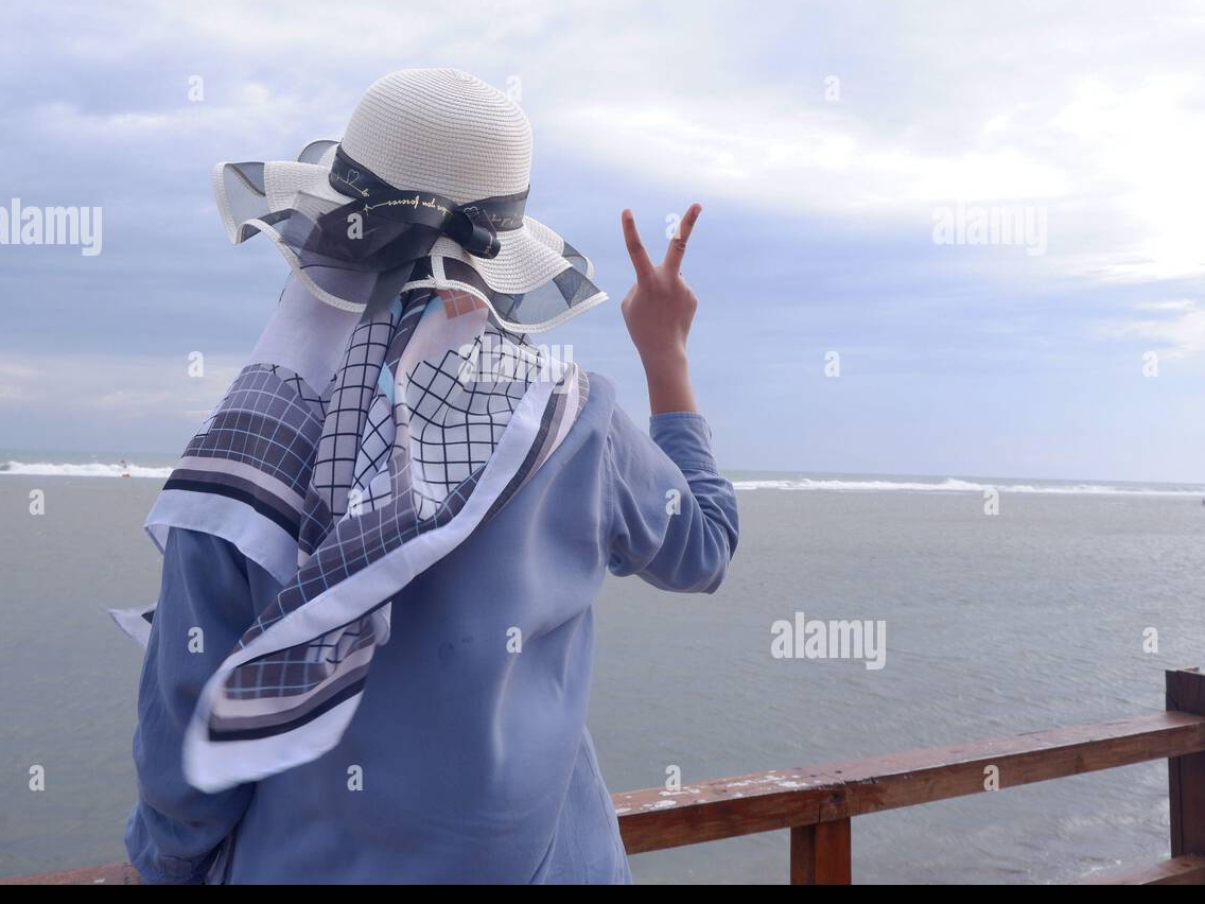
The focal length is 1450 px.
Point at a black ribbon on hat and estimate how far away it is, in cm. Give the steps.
Location: (390, 225)
Endpoints: (261, 219), (517, 227)
Size in the image = sqrt((517 - 261)**2 + (227 - 219)**2) = 256 px
Physical size ~ 25.0 cm
Depth = focal length * physical size / size in the image = 1450 * 25.0 / 256 = 141.6 cm
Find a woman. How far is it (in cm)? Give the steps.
Location: (411, 528)
Endpoints: (339, 882), (500, 92)
Size in the image = sqrt((500 - 339)**2 + (882 - 92)**2) = 806 px
Physical size ~ 75.6 cm
Depth = focal length * physical size / size in the image = 1450 * 75.6 / 806 = 136.0 cm
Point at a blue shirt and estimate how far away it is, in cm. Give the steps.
Location: (442, 684)
Endpoints: (144, 879), (732, 489)
Size in the image = sqrt((732 - 144)**2 + (879 - 489)**2) = 706 px
Physical size ~ 65.7 cm
Depth = focal length * physical size / size in the image = 1450 * 65.7 / 706 = 134.9 cm
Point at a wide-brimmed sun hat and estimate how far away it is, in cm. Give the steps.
Location: (418, 204)
Endpoints: (216, 166), (592, 264)
Size in the image = sqrt((592 - 216)**2 + (264 - 166)**2) = 389 px
Physical size ~ 38.4 cm
Depth = focal length * physical size / size in the image = 1450 * 38.4 / 389 = 143.1 cm
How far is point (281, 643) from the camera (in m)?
1.241
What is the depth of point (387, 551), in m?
1.259
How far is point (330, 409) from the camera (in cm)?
136.1
